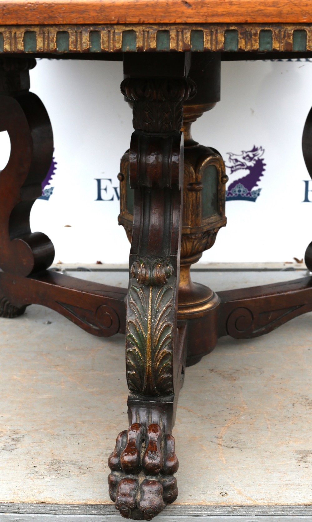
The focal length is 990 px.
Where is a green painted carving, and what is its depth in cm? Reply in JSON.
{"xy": [150, 341], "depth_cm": 163.2}
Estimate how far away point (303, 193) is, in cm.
281.5
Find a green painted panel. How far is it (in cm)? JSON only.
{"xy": [210, 191], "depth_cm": 201.5}
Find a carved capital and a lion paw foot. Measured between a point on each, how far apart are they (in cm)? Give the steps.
Carved capital: at (158, 102), depth: about 165.5 cm
Lion paw foot: at (143, 472), depth: about 156.3 cm
Gap across the image: about 59.8 cm
Depth gap = 165.5 - 156.3 = 9.2 cm
Distance = sqrt(gap across the image^2 + depth gap^2) = sqrt(59.8^2 + 9.2^2) = 60.5 cm
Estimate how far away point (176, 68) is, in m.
1.617
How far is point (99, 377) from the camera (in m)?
1.970
